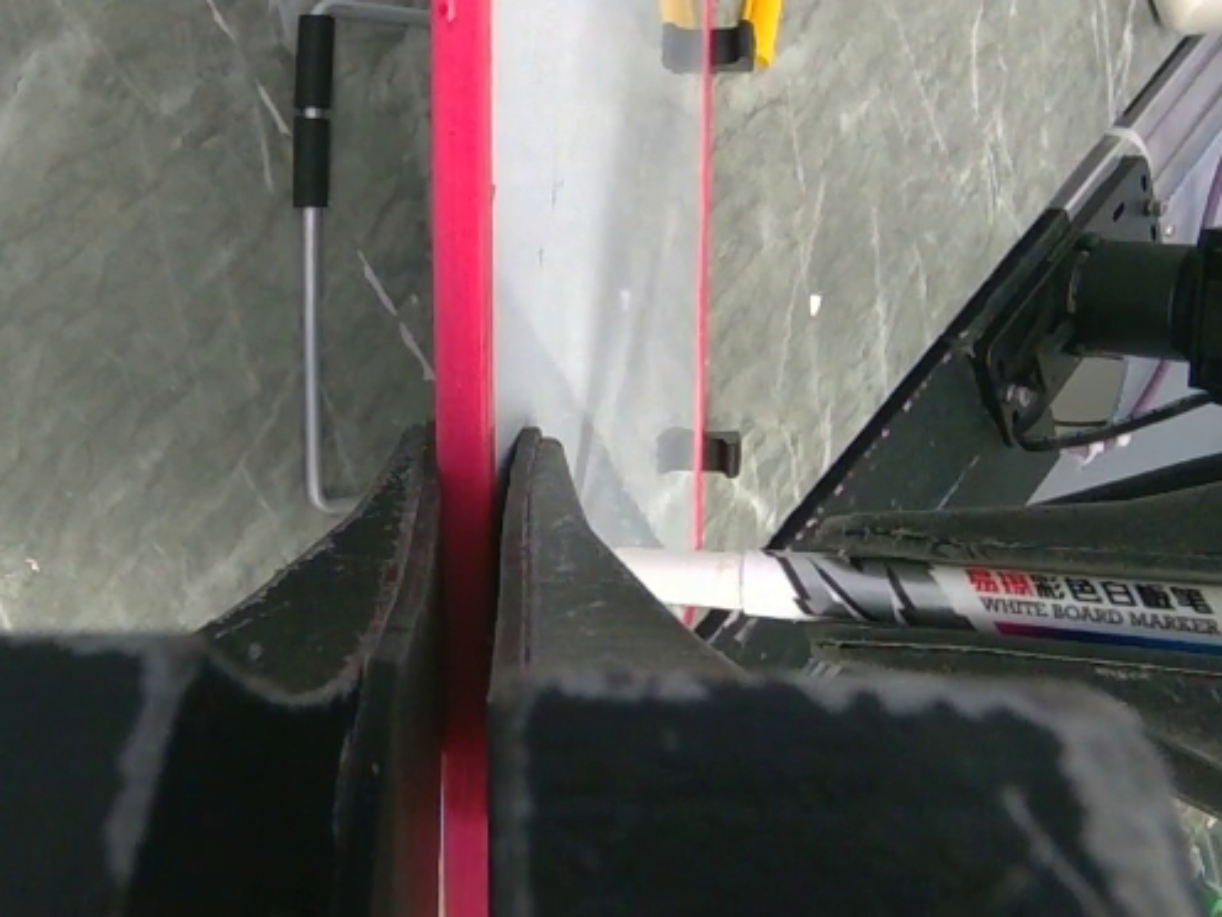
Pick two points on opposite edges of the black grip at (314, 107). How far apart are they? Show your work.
Physical size: about 5.4 cm
Endpoints: (314, 16), (314, 205)
Apparent size = 205 - 16 = 189 px
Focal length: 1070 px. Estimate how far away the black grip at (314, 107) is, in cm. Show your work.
Depth = focal length * physical size / apparent size = 1070 * 5.4 / 189 = 30.6 cm
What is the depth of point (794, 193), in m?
0.45
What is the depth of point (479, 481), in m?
0.12
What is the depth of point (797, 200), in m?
0.45
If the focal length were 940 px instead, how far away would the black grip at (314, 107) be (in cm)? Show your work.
Depth = focal length * physical size / apparent size = 940 * 5.4 / 189 = 26.9 cm
